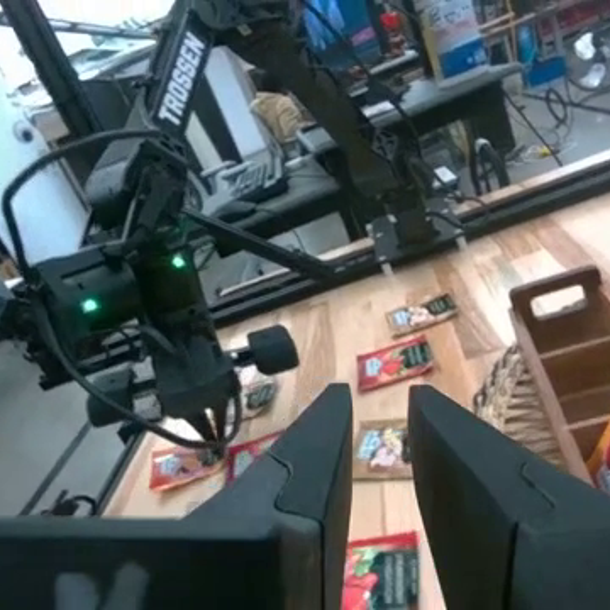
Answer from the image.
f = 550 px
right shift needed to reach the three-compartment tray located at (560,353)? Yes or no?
yes
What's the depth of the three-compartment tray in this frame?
Somewhere near 14.7 in.
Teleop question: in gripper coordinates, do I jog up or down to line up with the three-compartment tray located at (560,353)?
Shift down.
